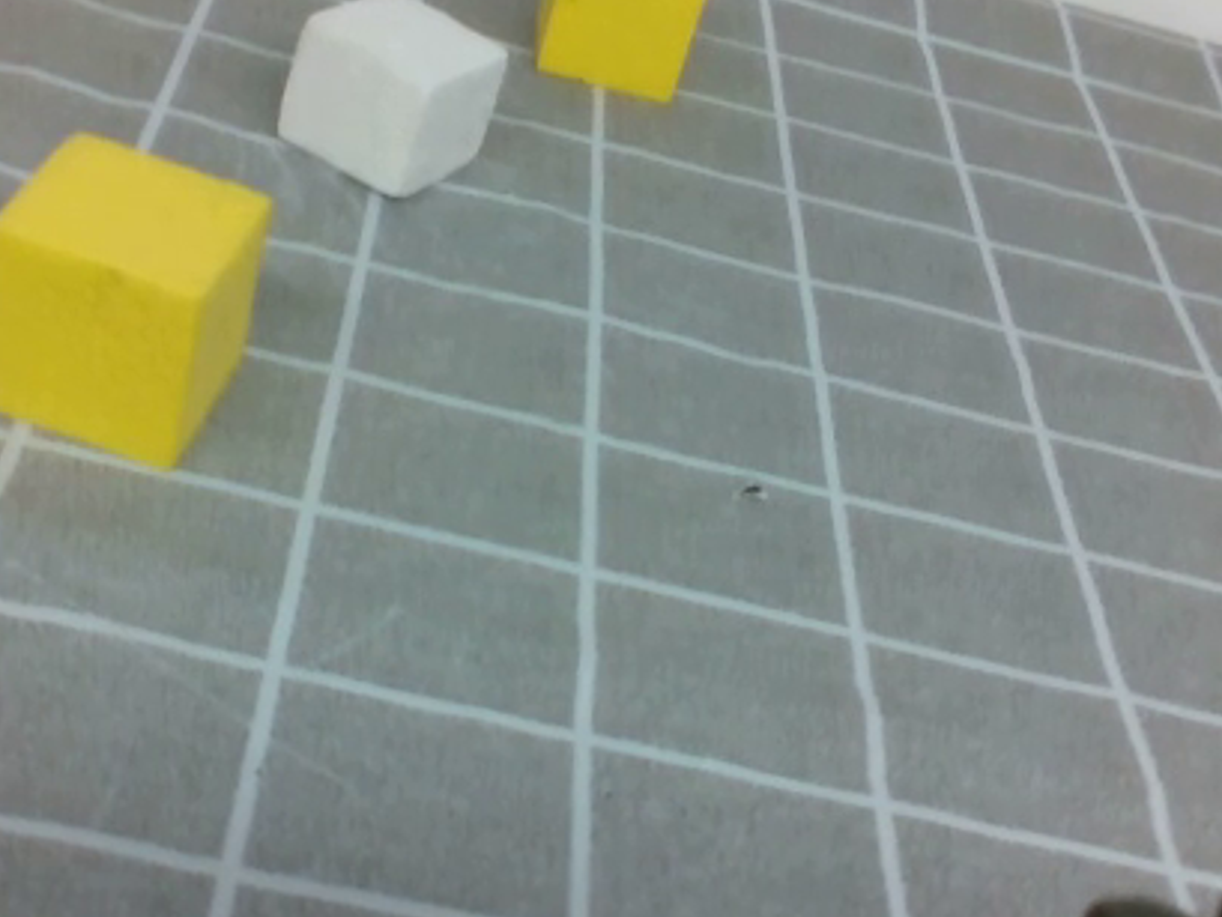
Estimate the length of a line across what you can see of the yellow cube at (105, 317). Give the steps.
Physical size ≈ 4.8 cm
Opposite edges: (65, 435), (160, 158)
Size in pixels = √((160 - 65)² + (435 - 158)²) = 293 px
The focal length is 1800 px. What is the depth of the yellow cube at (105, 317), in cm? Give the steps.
Distance = focal length × physical size / size in pixels = 1800 × 4.8 / 293 = 29.5 cm
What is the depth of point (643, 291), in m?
0.380
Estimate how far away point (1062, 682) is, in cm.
31.8
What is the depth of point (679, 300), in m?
0.381
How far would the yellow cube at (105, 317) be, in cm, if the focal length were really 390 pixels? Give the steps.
Distance = focal length × physical size / size in pixels = 390 × 4.8 / 293 = 6.4 cm
